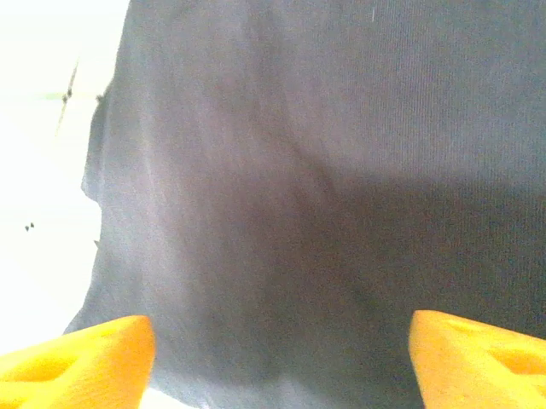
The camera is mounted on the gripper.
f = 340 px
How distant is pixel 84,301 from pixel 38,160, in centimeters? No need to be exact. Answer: Just about 12 cm.
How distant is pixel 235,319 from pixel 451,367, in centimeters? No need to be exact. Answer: Just about 10 cm.
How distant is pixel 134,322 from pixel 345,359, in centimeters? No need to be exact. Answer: Just about 9 cm.
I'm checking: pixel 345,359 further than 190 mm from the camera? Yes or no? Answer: no
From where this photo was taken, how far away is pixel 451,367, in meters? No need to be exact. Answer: Somewhere near 0.07 m.
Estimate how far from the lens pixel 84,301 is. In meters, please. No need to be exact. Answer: 0.20 m.
